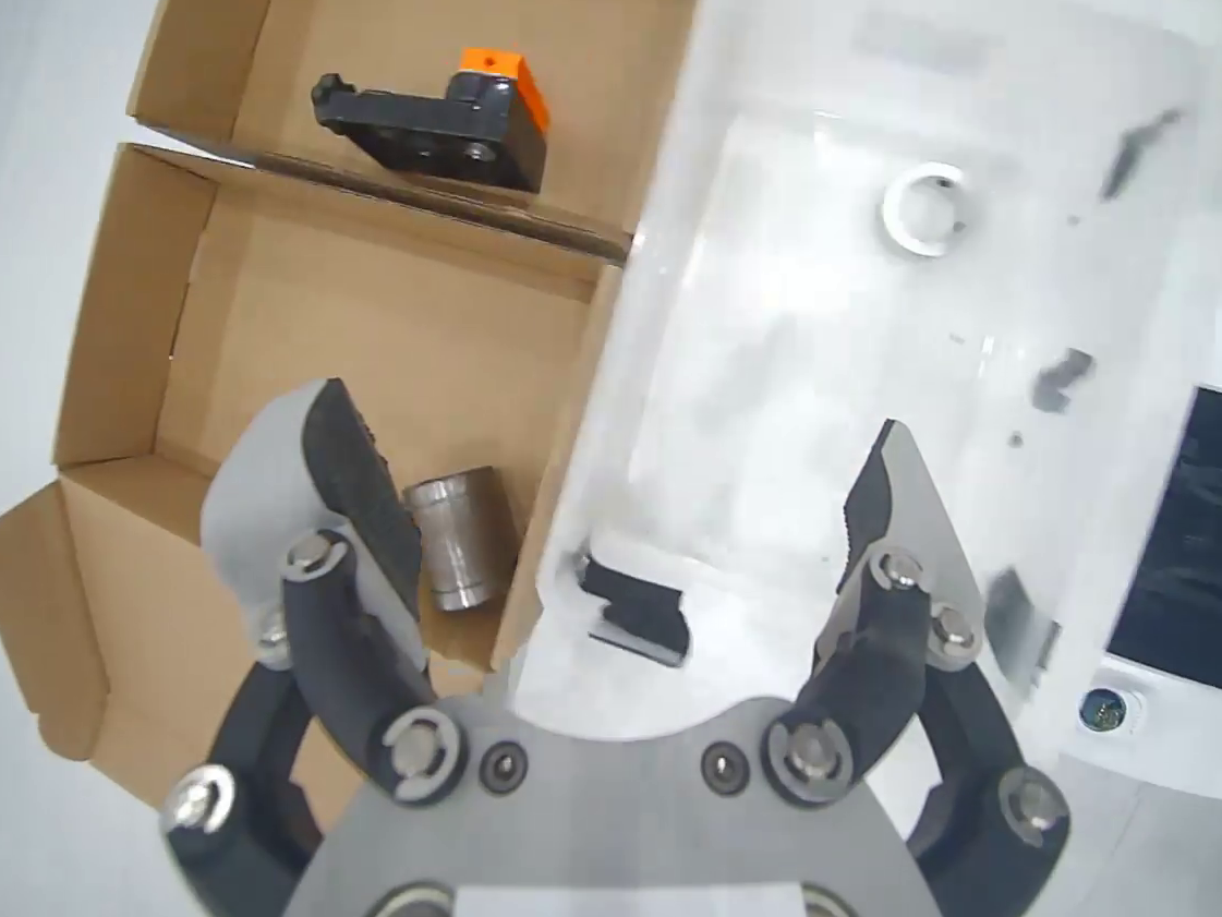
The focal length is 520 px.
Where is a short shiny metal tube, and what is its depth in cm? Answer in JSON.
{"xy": [452, 542], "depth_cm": 27.7}
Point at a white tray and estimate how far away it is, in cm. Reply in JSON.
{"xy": [793, 363], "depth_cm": 29.3}
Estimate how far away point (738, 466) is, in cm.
29.9
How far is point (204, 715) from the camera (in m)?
0.343
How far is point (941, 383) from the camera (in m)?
0.282
